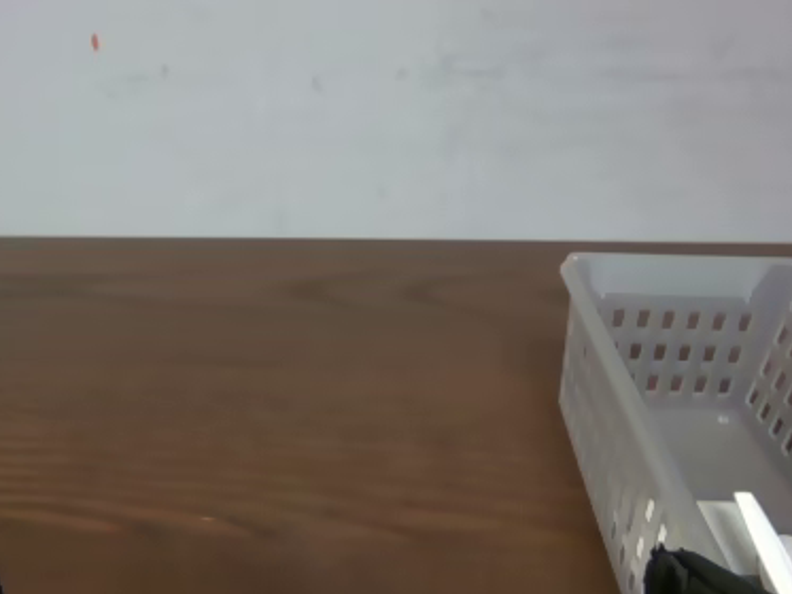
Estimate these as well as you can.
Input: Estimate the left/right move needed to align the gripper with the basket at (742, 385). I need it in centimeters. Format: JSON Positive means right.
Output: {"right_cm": 24.0}
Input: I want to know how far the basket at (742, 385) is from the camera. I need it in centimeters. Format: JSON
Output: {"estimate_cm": 38.5}
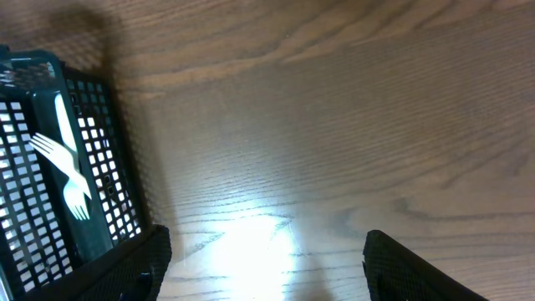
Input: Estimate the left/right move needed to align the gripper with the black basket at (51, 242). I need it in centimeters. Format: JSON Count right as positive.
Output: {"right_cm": -25.7}
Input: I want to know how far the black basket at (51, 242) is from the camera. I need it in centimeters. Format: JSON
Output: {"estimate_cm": 32.2}
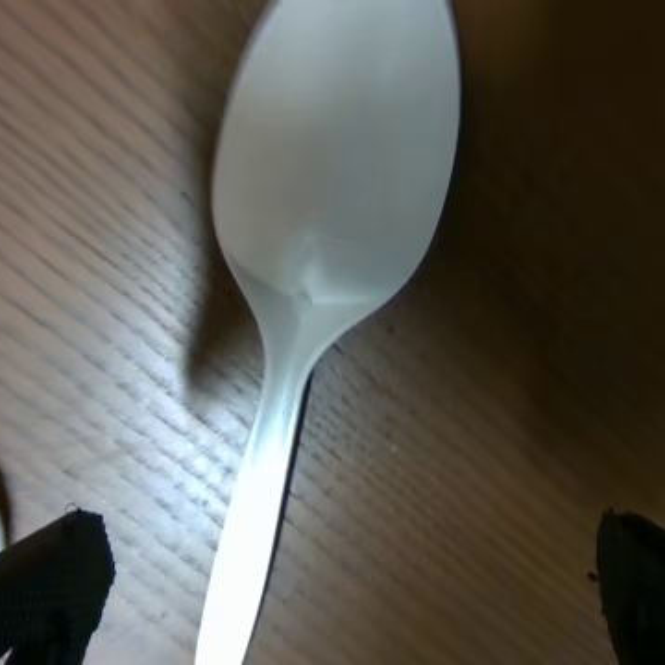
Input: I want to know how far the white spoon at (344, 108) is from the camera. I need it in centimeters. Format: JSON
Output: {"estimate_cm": 9.5}
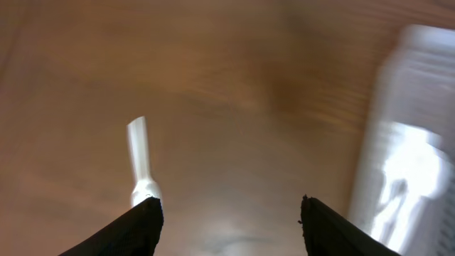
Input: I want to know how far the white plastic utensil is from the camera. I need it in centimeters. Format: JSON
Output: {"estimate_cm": 37.3}
